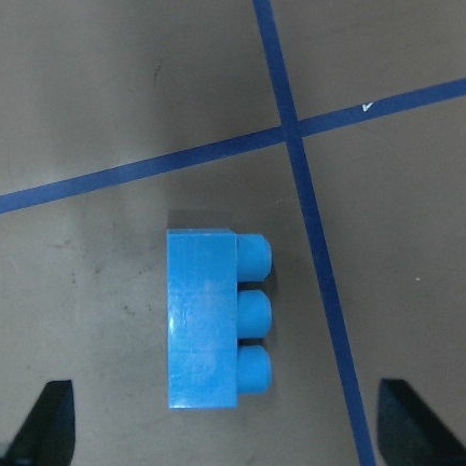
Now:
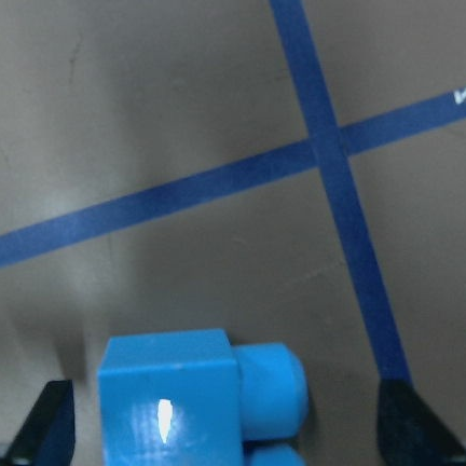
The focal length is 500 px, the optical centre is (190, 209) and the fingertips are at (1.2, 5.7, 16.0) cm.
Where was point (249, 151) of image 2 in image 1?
[248, 131]
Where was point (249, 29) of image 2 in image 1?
[252, 63]
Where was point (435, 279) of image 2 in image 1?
[346, 209]
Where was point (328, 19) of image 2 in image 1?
[295, 61]
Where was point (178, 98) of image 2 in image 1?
[211, 99]
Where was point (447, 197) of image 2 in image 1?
[355, 163]
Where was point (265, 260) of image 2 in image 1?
[254, 192]
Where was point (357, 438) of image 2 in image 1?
[299, 295]
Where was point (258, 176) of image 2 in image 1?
[252, 145]
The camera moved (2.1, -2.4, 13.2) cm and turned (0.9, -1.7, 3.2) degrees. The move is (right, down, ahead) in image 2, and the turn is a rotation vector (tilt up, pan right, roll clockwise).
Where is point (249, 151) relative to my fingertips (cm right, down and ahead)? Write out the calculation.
Match in image 1: (248, 131)
Lens distortion: small, but the shift is too small to rely on once the turn is undone
Depth ≈ 16.2 cm
Right of the camera = (x − centre x) × depth ÷ focal length = (249 − 190) × 16.2 ÷ 500 = 1.9 cm
Down from the camera = (y − centre y) × depth ÷ focal length = (151 − 209) × 16.2 ÷ 500 = -1.9 cm
From the fingertips = (right, down, depth) − fingertips = (1.9, -1.9, 16.2) − (1.2, 5.7, 16.0) = (0.7, -7.6, 0.2) cm
Would the fingertips close on that exact spot? no
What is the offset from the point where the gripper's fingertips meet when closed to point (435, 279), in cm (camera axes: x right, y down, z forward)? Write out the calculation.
Match in image 1: (346, 209)
Lens distortion: small
Corrected for the turn = (346, 209) rotated by (-0.9, 1.7, -3.2) degrees = (362, 208)
Parallax in x = 362 − 435 = -73 px
Pixels from centre = 362 − 190 = 172 px
Depth = (focal length × move right − pixels from centre × move ahead) ÷ parallax = (500 × 2.1 − 172 × 13.2) ÷ (-73) = (1050 − 2270.4) ÷ (-73) = -1220.4 ÷ (-73) = 16.7 cm
Right of the camera = (x − centre x) × depth ÷ focal length = (435 − 190) × 16.7 ÷ 500 = 8.2 cm
Down from the camera = (y − centre y) × depth ÷ focal length = (279 − 209) × 16.7 ÷ 500 = 2.3 cm
From the fingertips = (right, down, depth) − fingertips = (8.2, 2.3, 16.7) − (1.2, 5.7, 16.0) = (7.0, -3.4, 0.7) cm
Would the fingertips close on that exact spot? no
